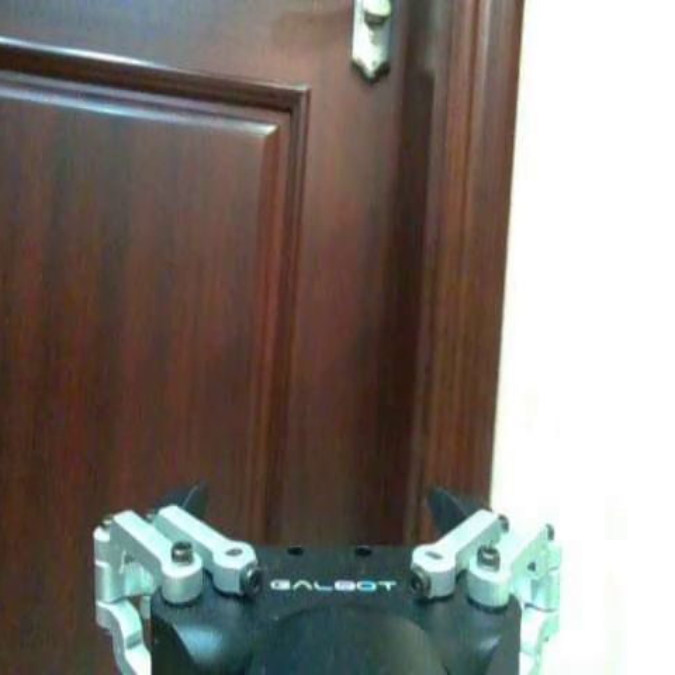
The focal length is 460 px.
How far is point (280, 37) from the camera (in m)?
0.53
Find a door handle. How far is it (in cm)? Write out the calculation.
Location: (366, 41)
Opposite edges: (353, 39), (390, 41)
Size in pixels = sqrt((390 - 353)^2 + (41 - 39)^2) = 37 px
True size ≈ 4.3 cm
Distance from the camera = focal length * true size / size in pixels = 460 * 4.3 / 37 = 53.5 cm
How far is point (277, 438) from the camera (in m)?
0.53
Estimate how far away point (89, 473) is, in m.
0.51
